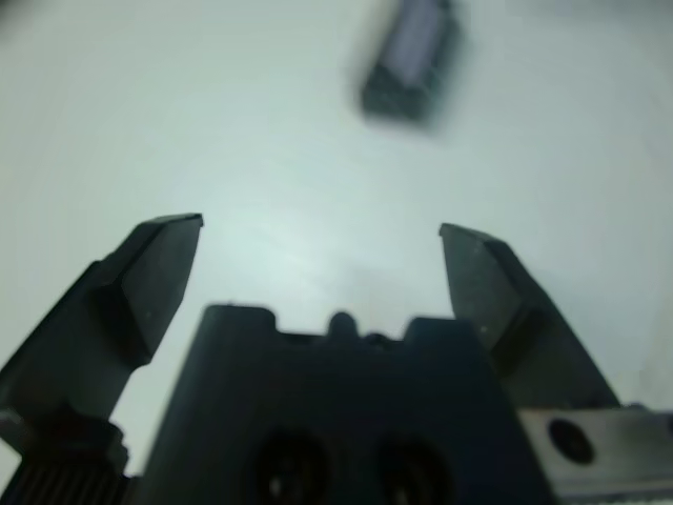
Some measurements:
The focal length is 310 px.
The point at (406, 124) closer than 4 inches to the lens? no
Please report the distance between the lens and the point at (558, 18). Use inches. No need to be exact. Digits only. 9
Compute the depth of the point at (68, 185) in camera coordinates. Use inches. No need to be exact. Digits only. 9
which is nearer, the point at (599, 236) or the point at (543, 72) point at (599, 236)
